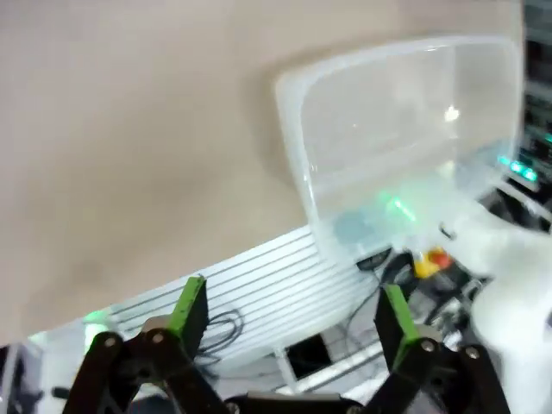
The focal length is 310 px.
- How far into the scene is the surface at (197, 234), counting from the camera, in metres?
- 0.366 metres
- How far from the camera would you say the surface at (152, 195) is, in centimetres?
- 32.3 centimetres
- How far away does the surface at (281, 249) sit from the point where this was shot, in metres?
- 0.615 metres
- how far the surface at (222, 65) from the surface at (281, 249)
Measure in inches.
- 15.9 inches
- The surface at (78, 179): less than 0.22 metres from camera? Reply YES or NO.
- NO
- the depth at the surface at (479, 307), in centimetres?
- 39.9 centimetres
